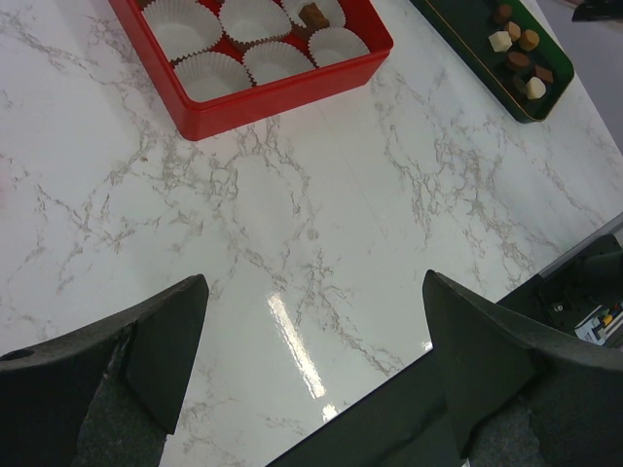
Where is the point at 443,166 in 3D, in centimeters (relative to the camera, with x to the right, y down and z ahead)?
(16.2, -8.7, 48.8)

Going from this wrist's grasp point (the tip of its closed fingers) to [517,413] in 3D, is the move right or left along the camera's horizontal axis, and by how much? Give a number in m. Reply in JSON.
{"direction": "right", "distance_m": 0.044}

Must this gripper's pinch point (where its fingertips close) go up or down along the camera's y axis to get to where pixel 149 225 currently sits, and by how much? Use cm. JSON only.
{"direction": "up", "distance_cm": 2.7}

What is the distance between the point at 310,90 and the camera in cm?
40.5

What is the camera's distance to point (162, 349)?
0.349 feet

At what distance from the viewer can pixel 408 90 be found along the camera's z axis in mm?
499

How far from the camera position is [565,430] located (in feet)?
0.213

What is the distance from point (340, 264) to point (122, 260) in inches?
8.12

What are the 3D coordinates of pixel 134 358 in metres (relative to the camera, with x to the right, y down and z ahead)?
(-0.044, 0.030, 0.091)

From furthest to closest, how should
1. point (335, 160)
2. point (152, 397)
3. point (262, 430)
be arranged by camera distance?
point (335, 160) > point (262, 430) > point (152, 397)

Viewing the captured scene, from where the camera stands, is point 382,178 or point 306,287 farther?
point 382,178

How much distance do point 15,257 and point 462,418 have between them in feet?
1.121

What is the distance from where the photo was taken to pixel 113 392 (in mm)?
82

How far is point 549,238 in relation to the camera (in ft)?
1.736

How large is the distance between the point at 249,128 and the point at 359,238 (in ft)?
0.544

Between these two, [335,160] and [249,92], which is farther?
[335,160]

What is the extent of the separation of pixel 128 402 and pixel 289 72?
401mm

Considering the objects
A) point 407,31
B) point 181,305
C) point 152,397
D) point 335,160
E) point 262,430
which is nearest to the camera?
point 152,397

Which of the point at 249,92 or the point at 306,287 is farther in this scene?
the point at 306,287

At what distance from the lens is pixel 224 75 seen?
39.0cm

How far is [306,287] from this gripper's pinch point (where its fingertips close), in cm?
23.5

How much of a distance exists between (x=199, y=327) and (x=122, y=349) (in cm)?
5.4

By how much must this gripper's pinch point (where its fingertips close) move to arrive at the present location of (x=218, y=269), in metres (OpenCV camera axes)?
(-0.090, 0.013, 0.206)

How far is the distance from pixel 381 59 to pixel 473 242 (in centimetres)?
24.6

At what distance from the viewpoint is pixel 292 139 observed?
1.369 ft

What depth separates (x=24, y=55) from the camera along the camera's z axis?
339 mm

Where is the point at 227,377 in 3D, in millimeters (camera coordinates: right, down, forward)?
(-79, 125, 335)
